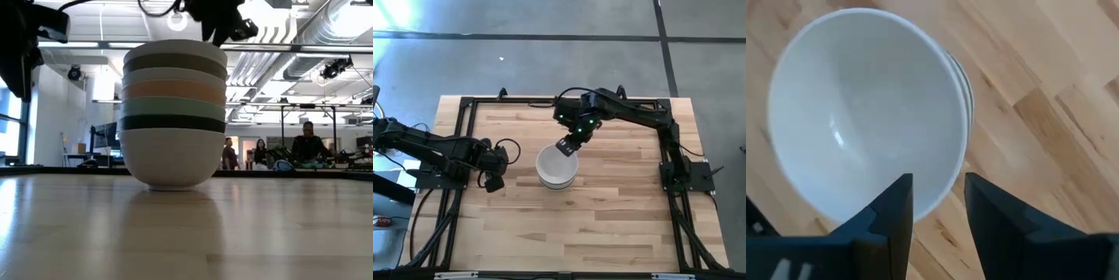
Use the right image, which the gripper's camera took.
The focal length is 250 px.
Prompt: From the camera's point of view, which is nearer: the point at x=1005, y=187 or the point at x=776, y=169?
Response: point at x=1005, y=187

Prompt: Of the two, the point at x=910, y=191 and the point at x=957, y=47, which one is farther back?
Response: point at x=957, y=47

Prompt: What is the distance between the point at x=776, y=169 and the point at x=978, y=210, measured point to point, in cm?
Response: 43.5

Prompt: Depth of the point at x=760, y=108 from the viewer, in cm?
Response: 39.7

